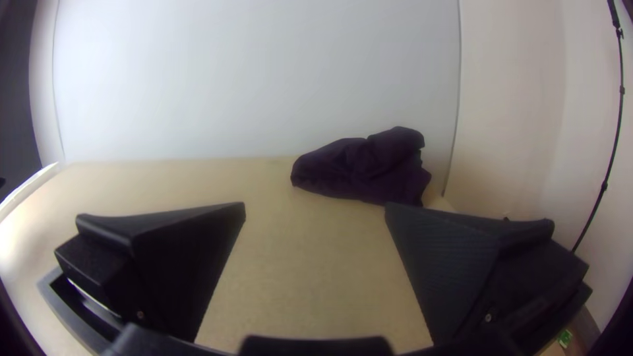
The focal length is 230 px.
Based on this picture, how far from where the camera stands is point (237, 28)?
1.811ft

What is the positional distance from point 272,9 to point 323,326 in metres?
0.692

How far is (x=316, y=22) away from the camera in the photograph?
1.863ft

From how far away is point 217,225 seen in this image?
0.079 m

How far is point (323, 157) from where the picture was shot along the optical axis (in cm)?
41.0

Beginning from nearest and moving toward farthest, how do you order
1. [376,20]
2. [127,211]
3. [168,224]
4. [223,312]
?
[168,224], [223,312], [127,211], [376,20]

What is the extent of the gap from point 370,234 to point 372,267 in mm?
59

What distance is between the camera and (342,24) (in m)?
0.574

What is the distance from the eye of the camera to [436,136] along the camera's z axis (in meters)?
0.719

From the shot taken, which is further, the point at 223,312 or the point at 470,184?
the point at 470,184

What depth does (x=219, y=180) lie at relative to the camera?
0.433 metres

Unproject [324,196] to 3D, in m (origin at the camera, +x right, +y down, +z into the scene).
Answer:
(0.013, 0.077, 0.382)

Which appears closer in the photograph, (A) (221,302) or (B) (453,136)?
(A) (221,302)

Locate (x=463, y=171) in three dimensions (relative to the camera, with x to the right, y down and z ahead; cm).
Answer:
(54.7, 7.7, 72.0)

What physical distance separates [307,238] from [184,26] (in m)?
0.678

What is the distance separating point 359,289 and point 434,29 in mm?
751

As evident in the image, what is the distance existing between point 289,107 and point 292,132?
7.8cm

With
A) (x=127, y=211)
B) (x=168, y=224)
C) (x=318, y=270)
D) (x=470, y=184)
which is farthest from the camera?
(x=470, y=184)

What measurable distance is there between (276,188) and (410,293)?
0.291m

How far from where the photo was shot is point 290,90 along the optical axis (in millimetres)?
630

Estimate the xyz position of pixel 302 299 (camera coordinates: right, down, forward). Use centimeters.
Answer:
(-1.5, 15.0, 19.2)

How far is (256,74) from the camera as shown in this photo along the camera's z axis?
23.83 inches
